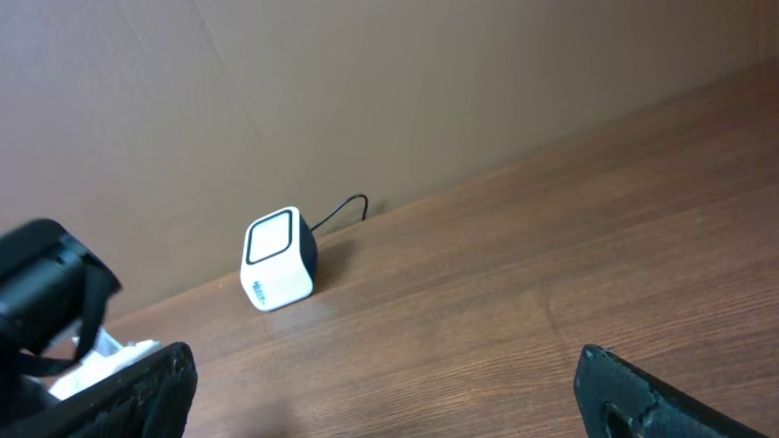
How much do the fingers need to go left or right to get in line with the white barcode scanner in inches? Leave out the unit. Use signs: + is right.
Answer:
-5.6
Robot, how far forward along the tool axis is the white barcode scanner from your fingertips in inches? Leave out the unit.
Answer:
15.3
